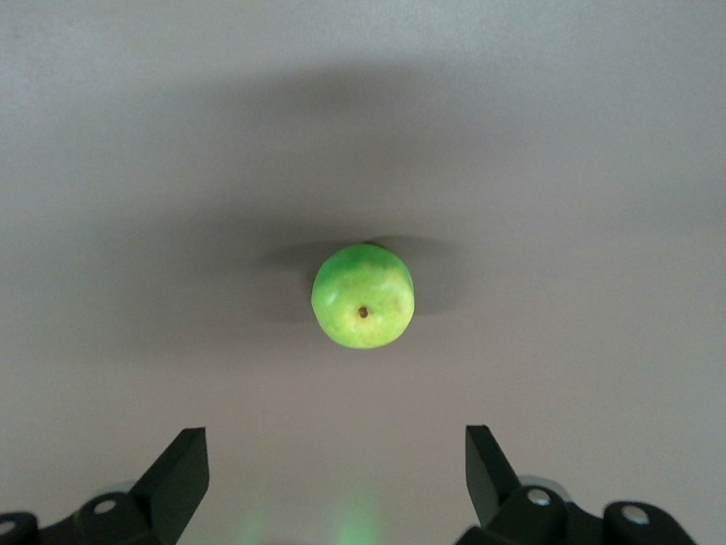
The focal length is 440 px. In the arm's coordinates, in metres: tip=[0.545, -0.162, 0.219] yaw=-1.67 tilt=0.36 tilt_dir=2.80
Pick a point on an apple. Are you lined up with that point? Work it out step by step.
Apple: pixel (364, 303)
Going straight down, the gripper lands at: (374, 223)
Gap right in the picture ≈ -0.003 m
Gap up in the picture ≈ -0.040 m
Picture right, in the arm's axes = (cos(yaw), sin(yaw)) = (cos(-1.67), sin(-1.67)) = (-0.099, -0.995)
Picture up, in the arm's axes = (-sin(yaw), cos(yaw)) = (0.995, -0.099)
Move = gap right × picture right + gap up × picture up = -0.003 × (-0.099, -0.995) + (-0.040) × (0.995, -0.099) = (-0.040, 0.007) m
New position = tip + move = (0.545, -0.162) + (-0.040, 0.007) = (0.505, -0.155) m
Distance to move = √((-0.040)² + 0.007²) = 0.041 m
Lined up (within 0.02 m)? 0.041 ≥ 0.02, so no
